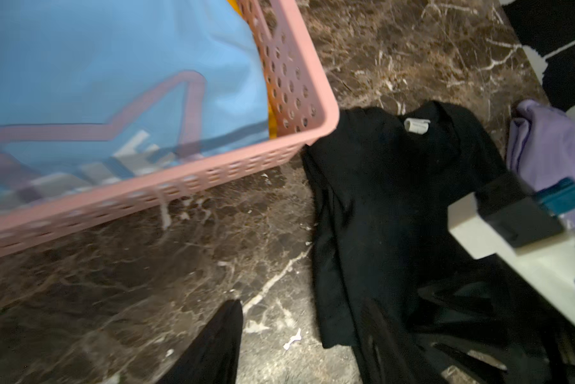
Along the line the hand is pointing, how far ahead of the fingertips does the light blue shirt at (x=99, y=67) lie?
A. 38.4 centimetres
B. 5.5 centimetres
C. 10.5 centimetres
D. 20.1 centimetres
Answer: C.
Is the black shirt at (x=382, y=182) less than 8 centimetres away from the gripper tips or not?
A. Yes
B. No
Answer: B.
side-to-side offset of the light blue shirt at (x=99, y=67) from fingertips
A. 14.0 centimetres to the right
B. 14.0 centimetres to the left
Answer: B.
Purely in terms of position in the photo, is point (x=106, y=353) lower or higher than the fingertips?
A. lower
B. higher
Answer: A.
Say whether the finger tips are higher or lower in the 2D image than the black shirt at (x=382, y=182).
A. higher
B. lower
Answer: B.
